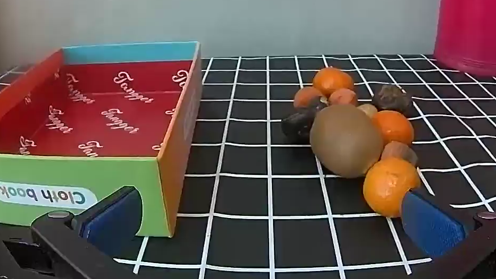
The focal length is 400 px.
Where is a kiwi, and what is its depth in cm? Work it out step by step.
Location: (345, 139)
Endpoints: (321, 163), (367, 115)
Span in the image = sqrt((367 - 321)**2 + (163 - 115)**2) = 66 px
True span ~ 5.0 cm
Distance = focal length * true span / span in the image = 400 * 5.0 / 66 = 30.3 cm
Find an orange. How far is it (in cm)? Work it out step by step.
Location: (389, 177)
Endpoints: (373, 209), (405, 160)
Span in the image = sqrt((405 - 373)**2 + (209 - 160)**2) = 59 px
True span ~ 3.8 cm
Distance = focal length * true span / span in the image = 400 * 3.8 / 59 = 25.8 cm
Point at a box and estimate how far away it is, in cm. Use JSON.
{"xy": [98, 120], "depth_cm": 37.0}
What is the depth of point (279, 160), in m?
0.32
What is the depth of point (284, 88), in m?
0.46
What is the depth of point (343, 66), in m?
0.53
